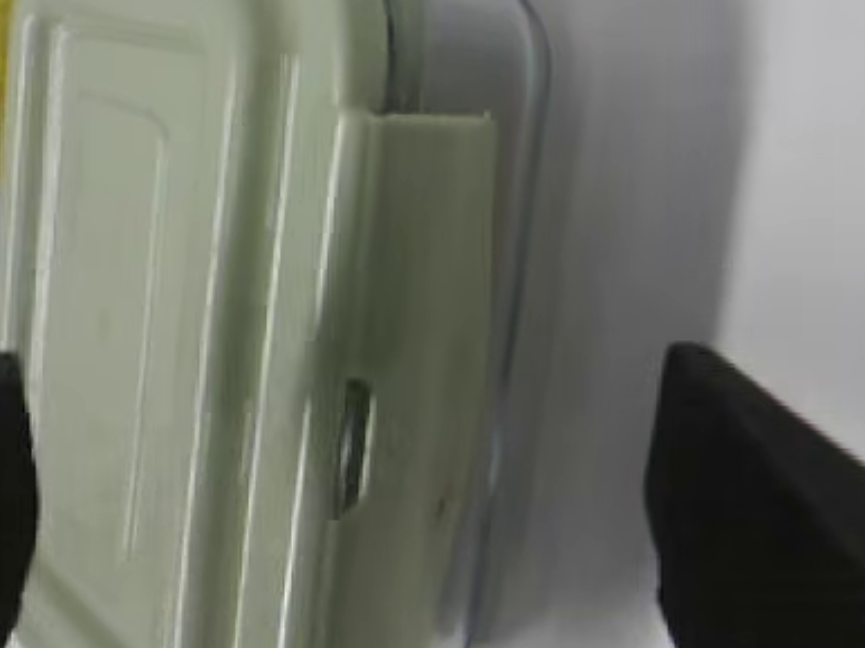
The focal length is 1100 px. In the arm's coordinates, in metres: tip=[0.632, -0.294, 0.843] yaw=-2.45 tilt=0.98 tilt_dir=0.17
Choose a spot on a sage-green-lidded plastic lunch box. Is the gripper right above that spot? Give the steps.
Sage-green-lidded plastic lunch box: pixel (247, 306)
Spot straight below the gripper: (656, 368)
Offset right in the image ≈ -0.022 m
Offset up in the image ≈ 0.011 m
Image right, in the arm's axes = (cos(yaw), sin(yaw)) = (cos(-2.45), sin(-2.45)) = (-0.770, -0.638)
Image up, in the arm's axes = (-sin(yaw), cos(yaw)) = (0.638, -0.770)
Move = offset right * image right + offset up * image up = -0.022 * (-0.770, -0.638) + 0.011 * (0.638, -0.770) = (0.024, 0.006) m
Goal = tip + move = (0.632, -0.294) + (0.024, 0.006) = (0.656, -0.288) m
Length of the move = sqrt(0.024^2 + 0.006^2) = 0.025 m
Lined up (within 0.02 m)? 0.025 >= 0.02, so no
